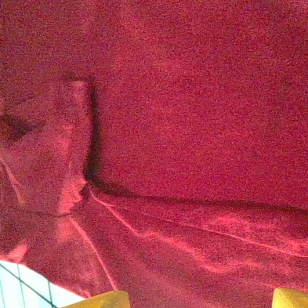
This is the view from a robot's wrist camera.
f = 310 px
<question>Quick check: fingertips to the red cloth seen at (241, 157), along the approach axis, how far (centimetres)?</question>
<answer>8.5</answer>
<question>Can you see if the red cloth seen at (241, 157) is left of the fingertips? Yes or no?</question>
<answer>No</answer>
